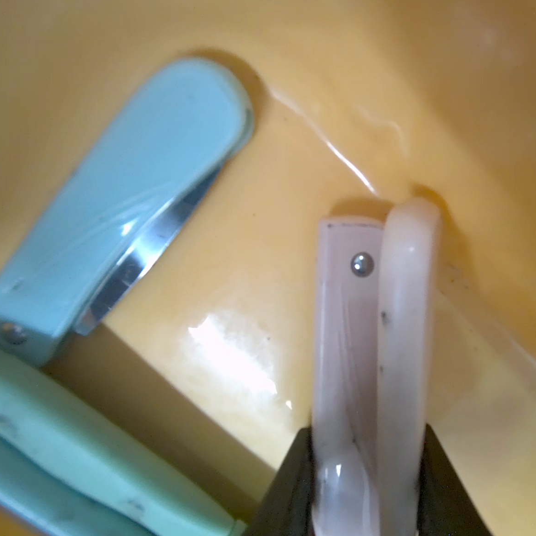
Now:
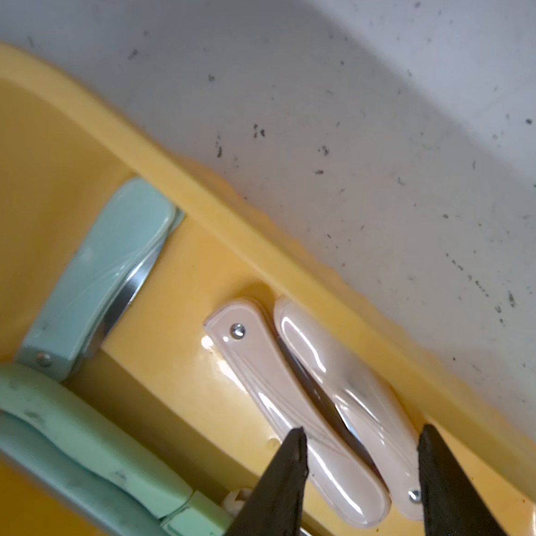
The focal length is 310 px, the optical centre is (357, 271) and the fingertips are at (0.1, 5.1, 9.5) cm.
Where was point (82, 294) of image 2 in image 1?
[81, 242]
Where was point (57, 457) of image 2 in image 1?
[37, 478]
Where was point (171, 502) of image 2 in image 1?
out of view
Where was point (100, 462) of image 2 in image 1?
[105, 487]
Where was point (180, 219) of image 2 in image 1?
[249, 135]
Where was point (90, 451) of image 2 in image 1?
[90, 471]
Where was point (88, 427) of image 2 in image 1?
[87, 437]
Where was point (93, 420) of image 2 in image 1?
[94, 427]
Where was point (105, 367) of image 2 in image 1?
[107, 350]
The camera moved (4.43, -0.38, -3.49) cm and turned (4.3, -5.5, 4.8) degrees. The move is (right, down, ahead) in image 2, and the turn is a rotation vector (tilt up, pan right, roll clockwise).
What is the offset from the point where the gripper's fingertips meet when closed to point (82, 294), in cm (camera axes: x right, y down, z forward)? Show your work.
In image 1: (81, 242)
Lens distortion: small
Without the rotation = (81, 242) rotated by (-4.3, 5.5, -4.8) degrees = (130, 287)
Shift in x = 130 - 82 = 48 px
Pixels from centre = 130 - 357 = -227 px
Depth = (focal length * move right - pixels from centre * move ahead) / shift = (310 * 4.43 - (-227) * (-3.49)) / 48 = (1373.3 - 792.23) / 48 = 581.07 / 48 = 12.1 cm
Right of the camera = (x - centre x) * depth / focal length = (82 - 357) * 12.1 / 310 = -10.7 cm
Down from the camera = (y - centre y) * depth / focal length = (294 - 271) * 12.1 / 310 = 0.9 cm
From the fingertips = (right, down, depth) - fingertips = (-10.7, 0.9, 12.1) - (0.1, 5.1, 9.5) = (-10.8, -4.2, 2.6) cm
Would closing now pinch that exact spot? no
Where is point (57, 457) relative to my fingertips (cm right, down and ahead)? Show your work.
In image 1: (37, 478)
Lens distortion: small
Without the rotation = (37, 478) rotated by (-4.3, 5.5, -4.8) degrees = (96, 518)
Shift in y = 518 - 457 = 61 px
Pixels from centre = 518 - 271 = 247 px
Depth = (focal length * move down - pixels from centre * move ahead) / shift = (310 * (-0.38) - 247 * (-3.49)) / 61 = (-117.8 - (-862.03)) / 61 = 744.23 / 61 = 12.2 cm
Right of the camera: about -11.9 cm
Down from the camera: about 6.9 cm
From the fingertips = (right, down, depth) - fingertips = (-11.9, 6.9, 12.2) - (0.1, 5.1, 9.5) = (-12.0, 1.8, 2.7) cm
Would closing now pinch that exact spot? no
